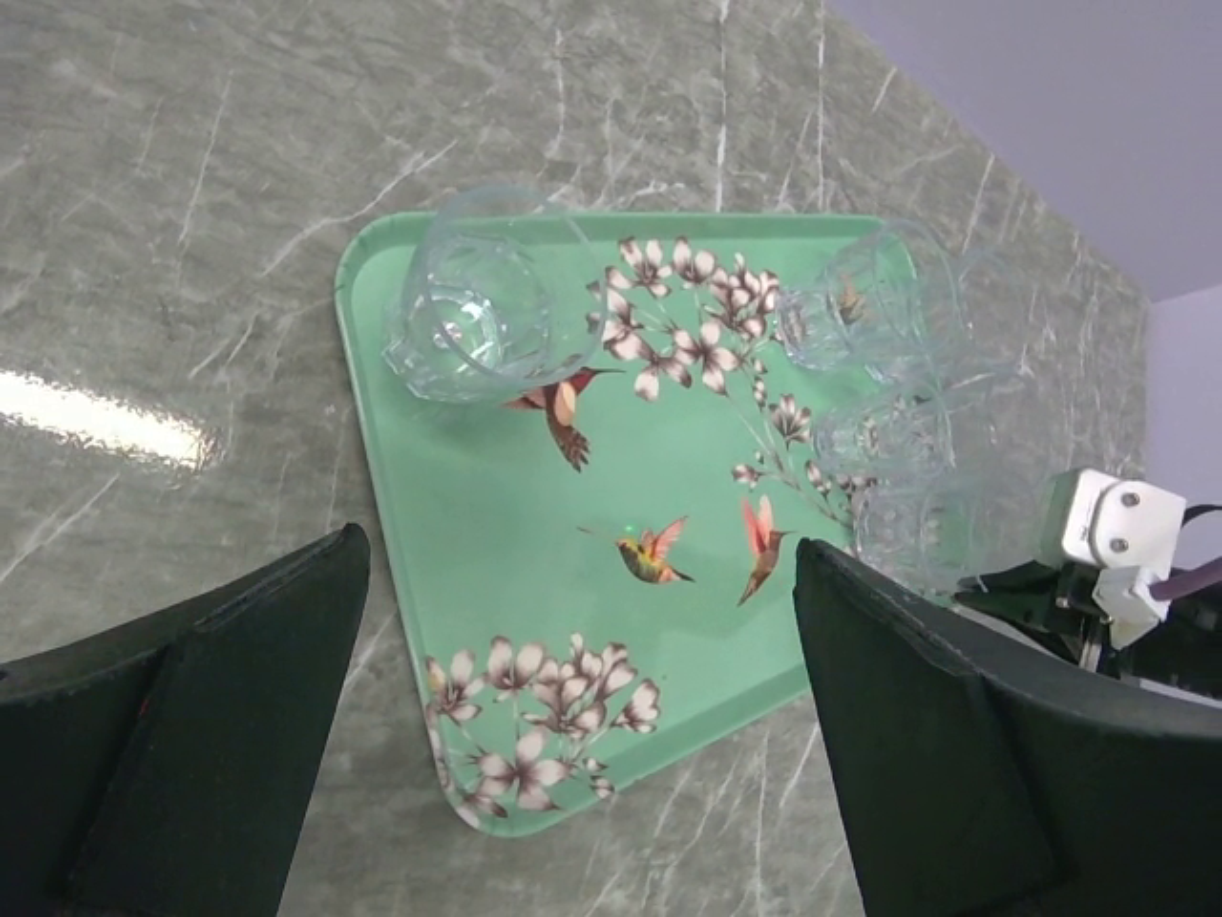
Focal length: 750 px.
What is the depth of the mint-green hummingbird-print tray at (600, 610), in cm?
41.3
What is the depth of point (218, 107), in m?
0.336
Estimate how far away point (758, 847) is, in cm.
45.8
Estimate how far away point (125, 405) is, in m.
0.304
